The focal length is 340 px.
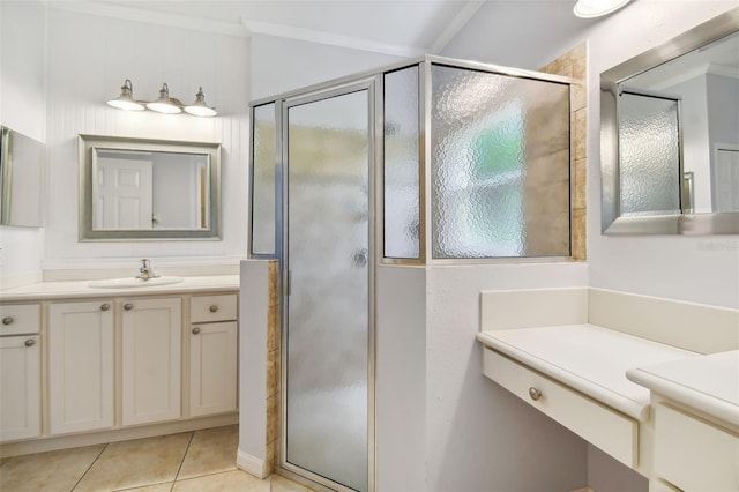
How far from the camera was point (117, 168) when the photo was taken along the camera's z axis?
2434mm

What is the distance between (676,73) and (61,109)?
11.1 ft

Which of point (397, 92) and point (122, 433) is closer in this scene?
point (397, 92)

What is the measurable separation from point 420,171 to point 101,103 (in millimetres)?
2448

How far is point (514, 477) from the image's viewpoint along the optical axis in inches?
55.6

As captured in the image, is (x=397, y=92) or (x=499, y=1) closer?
(x=397, y=92)

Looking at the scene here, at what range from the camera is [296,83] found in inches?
103

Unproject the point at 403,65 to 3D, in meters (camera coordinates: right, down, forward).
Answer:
(0.14, -0.73, 1.39)

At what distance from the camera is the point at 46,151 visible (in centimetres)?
233

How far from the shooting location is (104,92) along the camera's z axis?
242 cm

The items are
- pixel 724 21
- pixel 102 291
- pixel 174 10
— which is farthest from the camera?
pixel 174 10

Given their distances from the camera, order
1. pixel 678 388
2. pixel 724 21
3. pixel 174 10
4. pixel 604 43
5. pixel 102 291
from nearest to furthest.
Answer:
1. pixel 678 388
2. pixel 724 21
3. pixel 604 43
4. pixel 102 291
5. pixel 174 10

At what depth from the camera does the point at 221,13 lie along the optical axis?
7.89 feet

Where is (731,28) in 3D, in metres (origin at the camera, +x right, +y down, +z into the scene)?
(1.08, -0.65, 1.03)

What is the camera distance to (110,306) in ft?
6.52

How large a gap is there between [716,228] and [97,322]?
2830mm

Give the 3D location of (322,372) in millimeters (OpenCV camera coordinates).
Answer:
(-224, 606, 1650)

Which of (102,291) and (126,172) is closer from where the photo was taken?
(102,291)

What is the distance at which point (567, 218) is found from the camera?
1581 millimetres

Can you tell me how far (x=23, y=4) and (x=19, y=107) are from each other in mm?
647

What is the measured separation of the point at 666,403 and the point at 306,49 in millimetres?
2856

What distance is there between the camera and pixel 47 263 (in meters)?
2.31

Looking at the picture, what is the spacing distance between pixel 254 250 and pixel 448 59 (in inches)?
50.6
